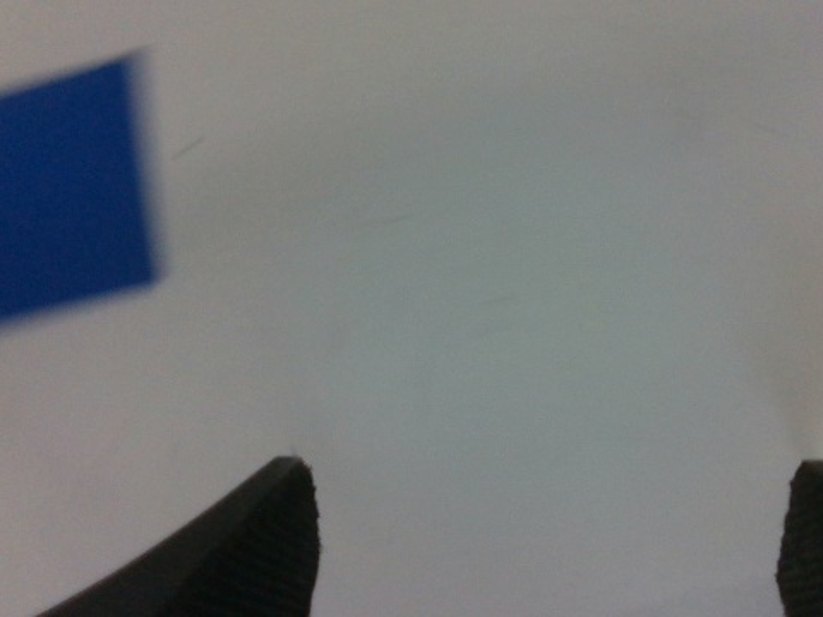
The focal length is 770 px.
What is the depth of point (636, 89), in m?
0.32
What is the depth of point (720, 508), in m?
0.30
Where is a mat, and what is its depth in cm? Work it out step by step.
Location: (45, 191)
Opposite edges: (35, 84), (58, 304)
Apparent size = √((58 - 35)² + (304 - 84)²) = 221 px
Physical size ≈ 10.6 cm
Depth = focal length · physical size / apparent size = 770 · 10.6 / 221 = 36.9 cm
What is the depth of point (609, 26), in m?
0.33
